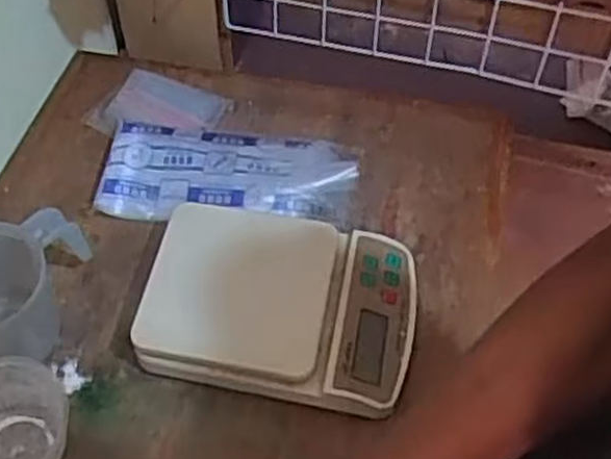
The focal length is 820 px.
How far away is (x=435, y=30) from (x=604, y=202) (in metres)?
0.29

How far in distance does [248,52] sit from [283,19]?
0.09m

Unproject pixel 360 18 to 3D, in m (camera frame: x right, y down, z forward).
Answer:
(0.059, -0.228, 0.875)

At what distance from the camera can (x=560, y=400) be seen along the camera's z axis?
421mm

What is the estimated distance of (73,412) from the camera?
2.136ft

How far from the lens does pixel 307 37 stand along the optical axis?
3.015 feet

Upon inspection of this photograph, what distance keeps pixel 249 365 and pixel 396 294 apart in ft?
0.47

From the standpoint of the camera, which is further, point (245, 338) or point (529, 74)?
point (529, 74)

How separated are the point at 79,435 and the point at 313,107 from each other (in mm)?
406

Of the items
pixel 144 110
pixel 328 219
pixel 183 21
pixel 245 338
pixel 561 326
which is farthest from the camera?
pixel 183 21

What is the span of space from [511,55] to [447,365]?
14.14 inches

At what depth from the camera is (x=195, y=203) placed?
72.8cm

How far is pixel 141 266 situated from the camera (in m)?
0.74

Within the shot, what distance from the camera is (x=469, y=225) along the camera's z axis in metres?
0.77

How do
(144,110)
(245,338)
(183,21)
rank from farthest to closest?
1. (183,21)
2. (144,110)
3. (245,338)

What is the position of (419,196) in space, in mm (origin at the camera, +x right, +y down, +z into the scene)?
(108, -32, 791)

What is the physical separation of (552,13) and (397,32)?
0.16 meters

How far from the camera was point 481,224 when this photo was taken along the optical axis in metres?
0.77

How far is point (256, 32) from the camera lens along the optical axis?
93.2 centimetres

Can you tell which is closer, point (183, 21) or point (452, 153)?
point (452, 153)

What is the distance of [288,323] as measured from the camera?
66.3cm

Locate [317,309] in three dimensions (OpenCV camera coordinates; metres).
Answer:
(0.010, 0.065, 0.676)

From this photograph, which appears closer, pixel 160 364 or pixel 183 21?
pixel 160 364
